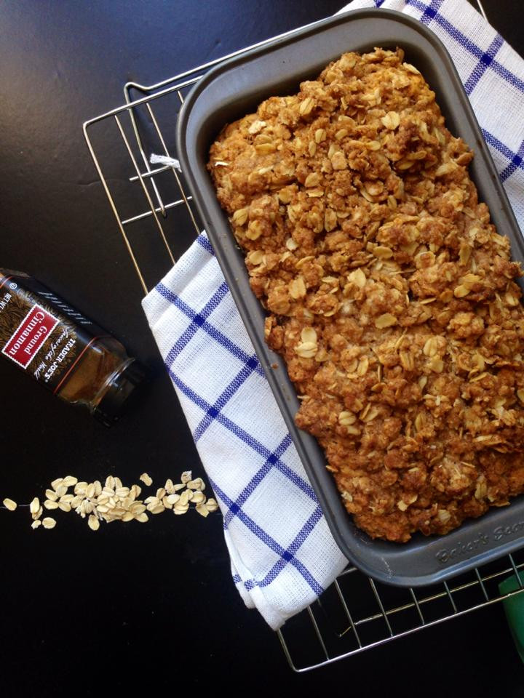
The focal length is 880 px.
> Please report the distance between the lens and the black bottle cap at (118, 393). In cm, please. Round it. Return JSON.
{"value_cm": 49}
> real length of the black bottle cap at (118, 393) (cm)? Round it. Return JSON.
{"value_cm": 4}
